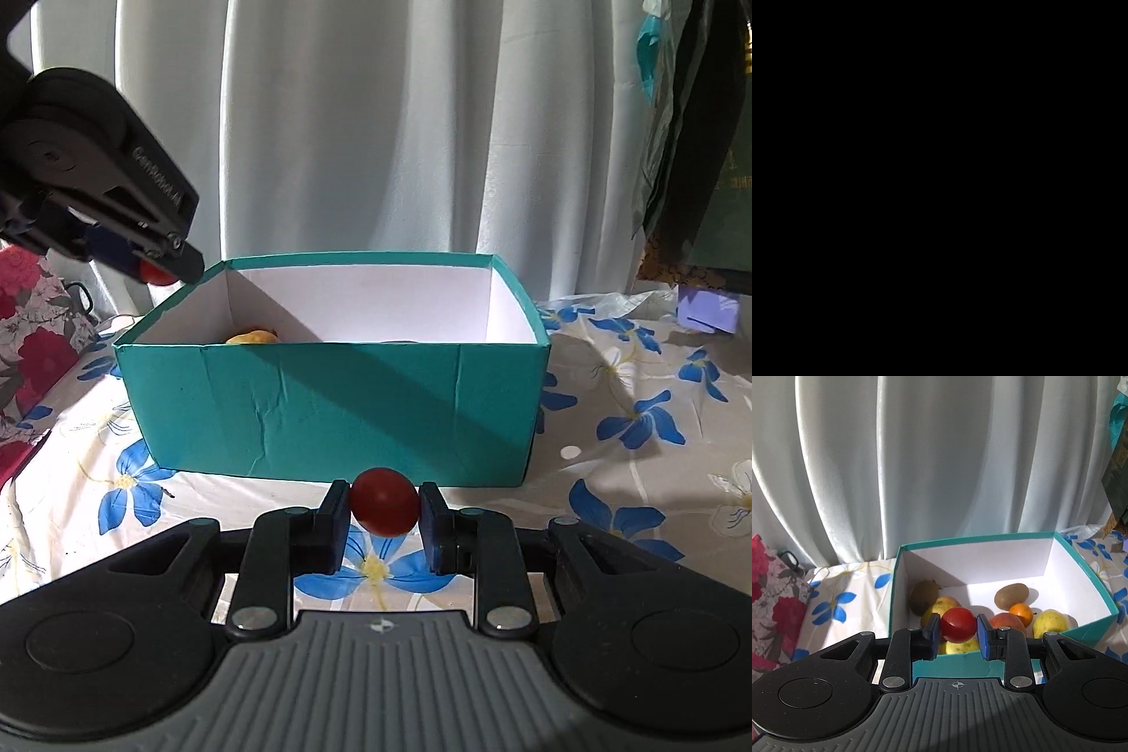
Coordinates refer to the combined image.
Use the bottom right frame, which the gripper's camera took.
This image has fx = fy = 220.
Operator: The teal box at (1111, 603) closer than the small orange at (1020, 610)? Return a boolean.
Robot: True
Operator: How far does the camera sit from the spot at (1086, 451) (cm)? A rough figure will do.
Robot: 39 cm.
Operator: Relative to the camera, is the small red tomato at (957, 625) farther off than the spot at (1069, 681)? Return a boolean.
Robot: True
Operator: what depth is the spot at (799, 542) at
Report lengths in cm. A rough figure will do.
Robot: 43 cm.
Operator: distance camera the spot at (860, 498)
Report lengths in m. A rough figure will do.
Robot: 0.41 m.
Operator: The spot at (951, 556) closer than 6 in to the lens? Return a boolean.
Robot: False
